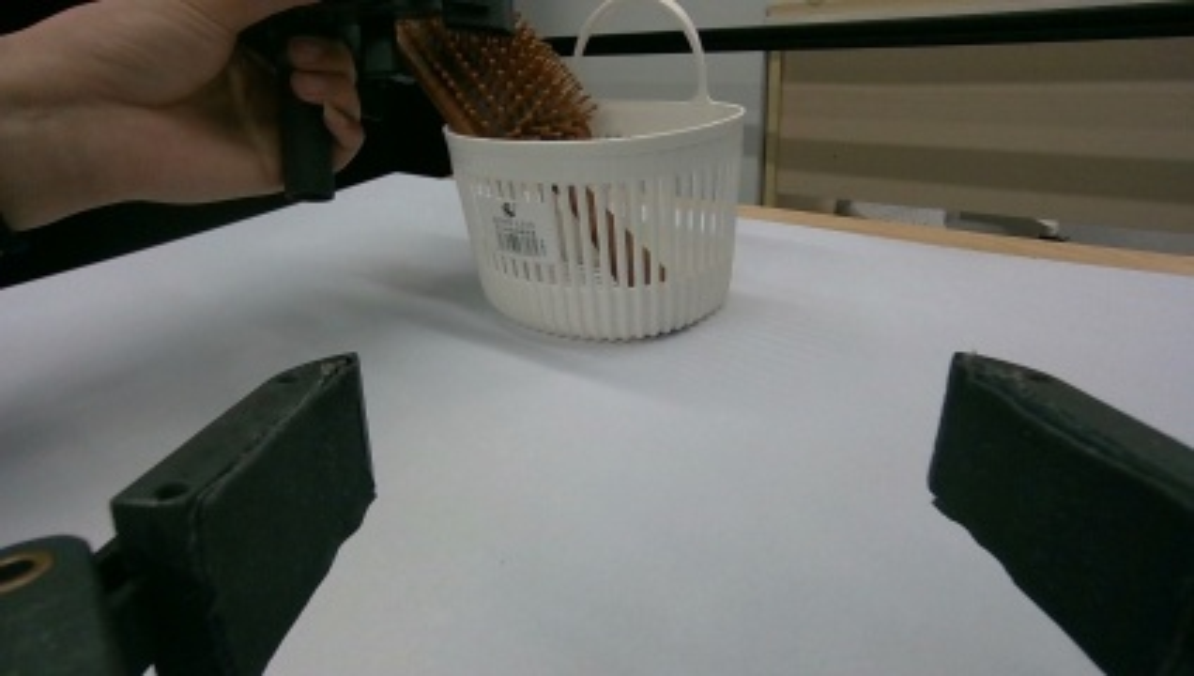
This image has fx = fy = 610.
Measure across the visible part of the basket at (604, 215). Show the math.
Real span ≈ 15.8 cm
Opposite edges: (479, 278), (743, 121)
Apparent span = √((743 - 479)² + (278 - 121)²) = 307 px
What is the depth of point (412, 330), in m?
0.34
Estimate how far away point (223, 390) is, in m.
0.30
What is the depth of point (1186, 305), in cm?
30.3
